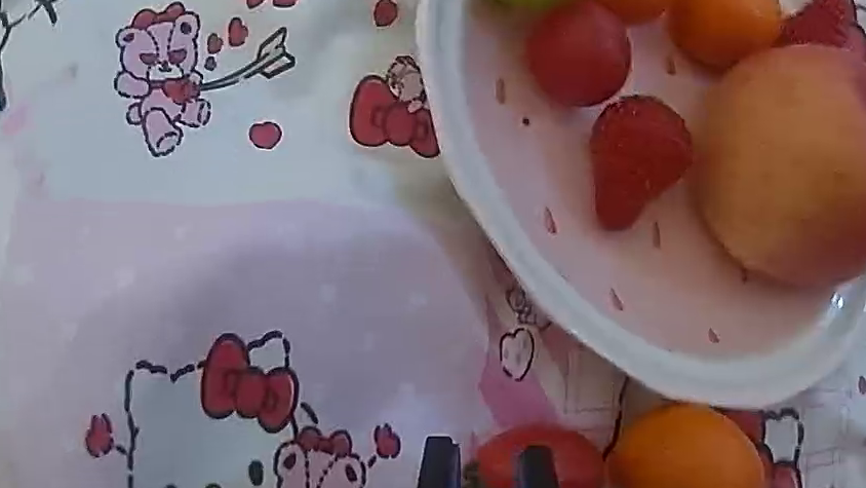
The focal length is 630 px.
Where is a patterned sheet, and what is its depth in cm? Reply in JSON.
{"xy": [77, 275], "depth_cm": 11.5}
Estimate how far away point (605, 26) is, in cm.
17.3
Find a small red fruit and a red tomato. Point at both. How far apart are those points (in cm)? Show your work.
Small red fruit: pixel (641, 145), depth ≈ 17.6 cm
Red tomato: pixel (579, 52), depth ≈ 17.3 cm
Difference across the image ≈ 3.2 cm
Depth difference = 17.6 - 17.3 = 0.3 cm
Distance = √(difference across the image² + depth difference²) = √(3.2² + 0.3²) = 3.2 cm
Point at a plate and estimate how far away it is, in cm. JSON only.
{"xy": [653, 298], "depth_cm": 19.2}
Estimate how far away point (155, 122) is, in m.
0.14
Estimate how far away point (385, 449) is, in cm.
14.9
